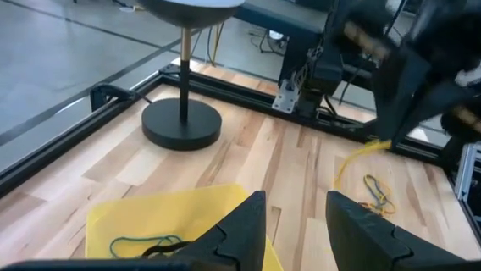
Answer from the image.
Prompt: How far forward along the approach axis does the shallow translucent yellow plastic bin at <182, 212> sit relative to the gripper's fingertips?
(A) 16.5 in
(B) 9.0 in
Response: (B) 9.0 in

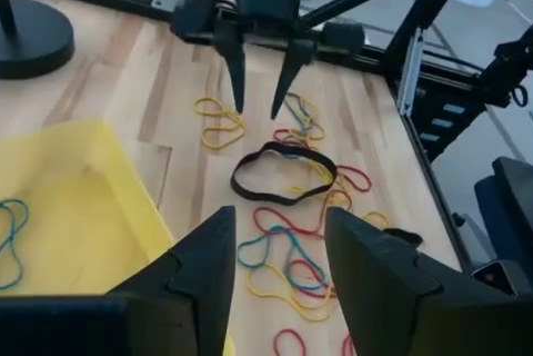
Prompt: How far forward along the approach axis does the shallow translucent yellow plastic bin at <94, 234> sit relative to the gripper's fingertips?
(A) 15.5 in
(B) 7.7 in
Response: (B) 7.7 in

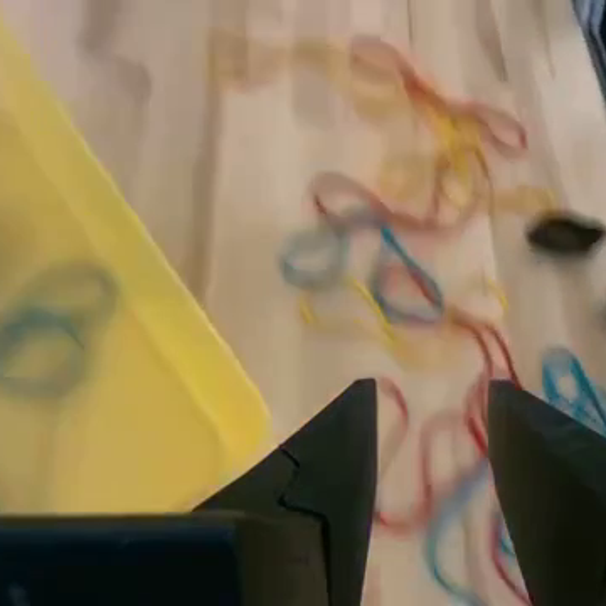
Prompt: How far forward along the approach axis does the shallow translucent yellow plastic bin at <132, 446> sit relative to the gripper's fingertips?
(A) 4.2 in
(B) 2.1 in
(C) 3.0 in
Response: (A) 4.2 in

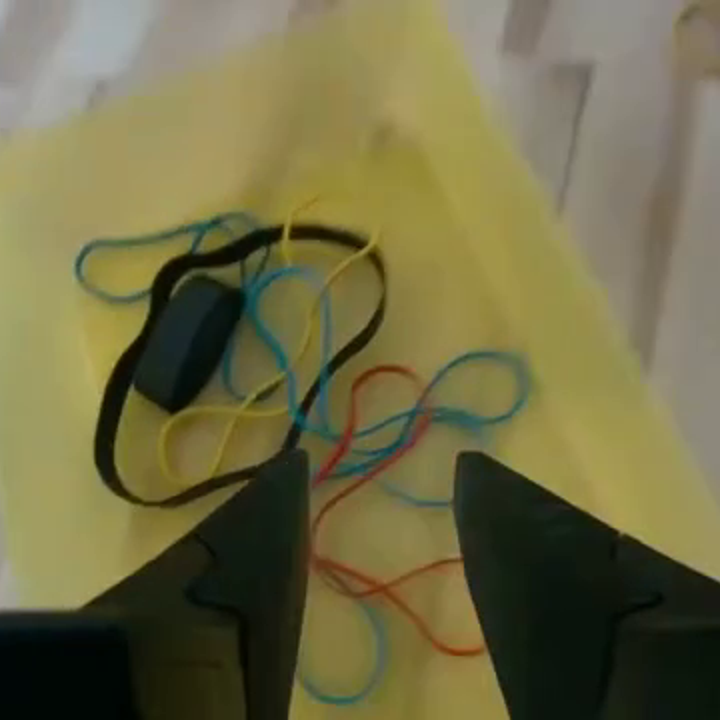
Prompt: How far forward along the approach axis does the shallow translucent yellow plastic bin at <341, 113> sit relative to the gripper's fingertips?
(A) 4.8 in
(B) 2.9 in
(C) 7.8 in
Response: (C) 7.8 in

